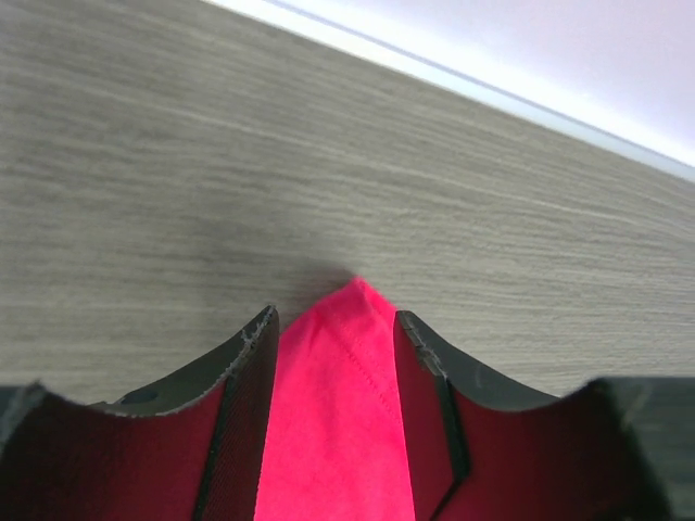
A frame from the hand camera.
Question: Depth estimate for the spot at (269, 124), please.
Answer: 16.4 centimeters

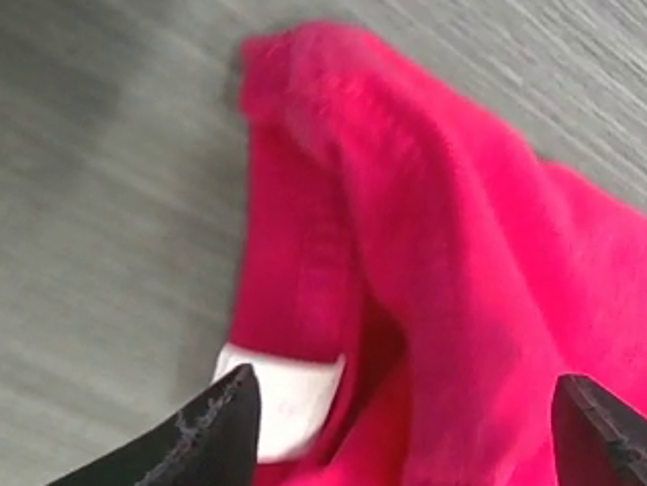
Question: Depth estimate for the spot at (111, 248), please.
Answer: 18.4 centimeters

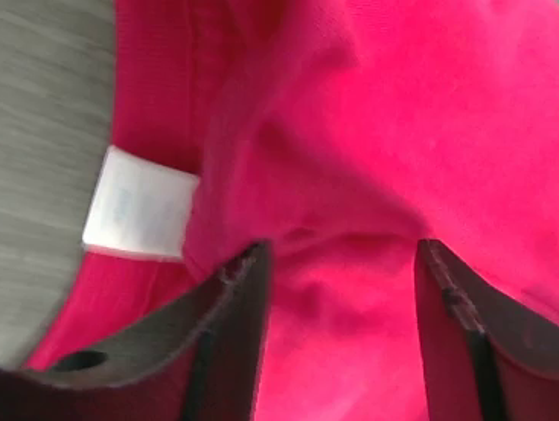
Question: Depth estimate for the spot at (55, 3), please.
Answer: 11.6 centimeters

